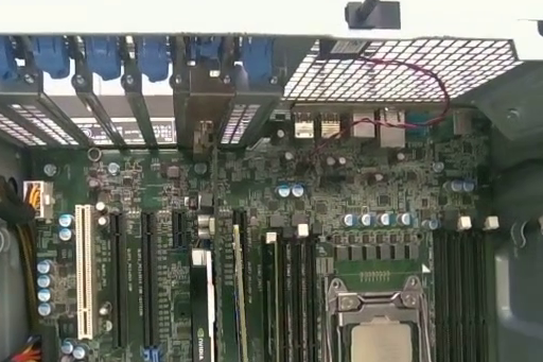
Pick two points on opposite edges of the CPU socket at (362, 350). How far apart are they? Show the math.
True span: about 7.4 cm
Opposite edges: (326, 352), (429, 349)
Apparent span = sqrt((429 - 326)^2 + (352 - 349)^2) = 103 px
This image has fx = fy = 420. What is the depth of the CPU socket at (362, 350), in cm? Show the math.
Distance from the camera = focal length * true span / apparent span = 420 * 7.4 / 103 = 30.2 cm
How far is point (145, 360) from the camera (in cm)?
28.1
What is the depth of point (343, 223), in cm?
29.1
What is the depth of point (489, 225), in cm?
28.5
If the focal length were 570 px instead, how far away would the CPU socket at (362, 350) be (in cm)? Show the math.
Distance from the camera = focal length * true span / apparent span = 570 * 7.4 / 103 = 41.0 cm
